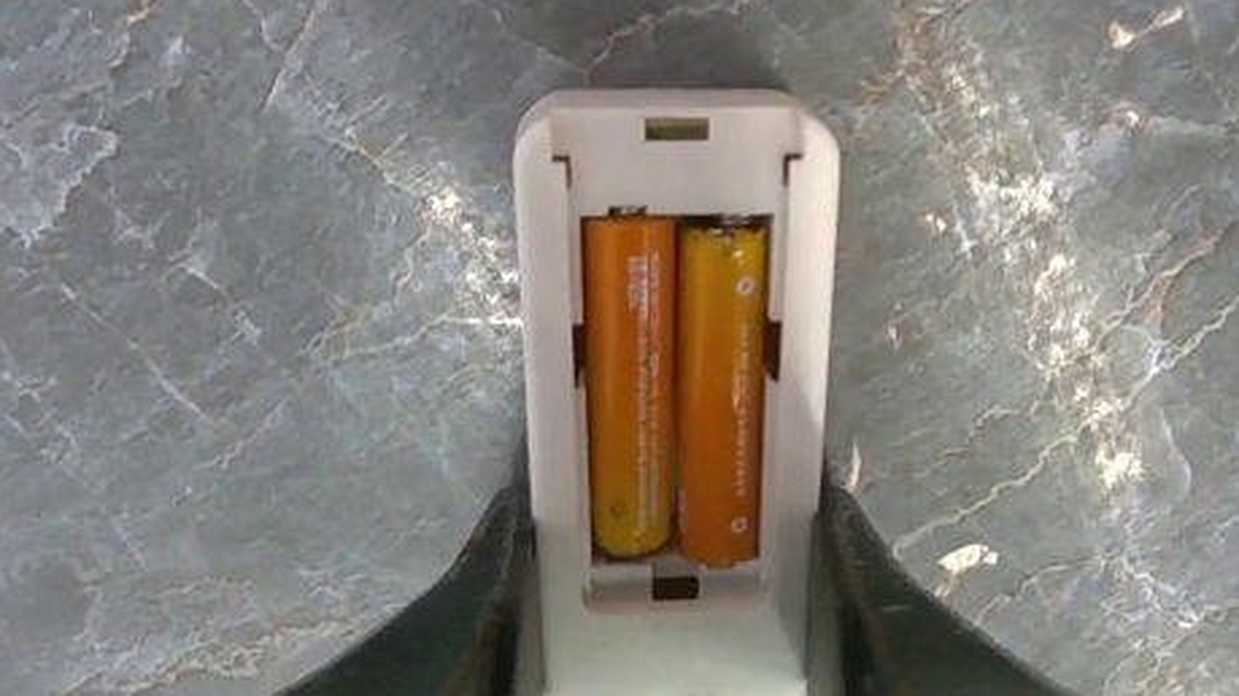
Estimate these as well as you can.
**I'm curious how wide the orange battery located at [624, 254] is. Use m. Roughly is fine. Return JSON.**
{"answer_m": 0.01}

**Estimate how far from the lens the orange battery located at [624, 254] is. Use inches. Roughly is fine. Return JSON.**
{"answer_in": 5}

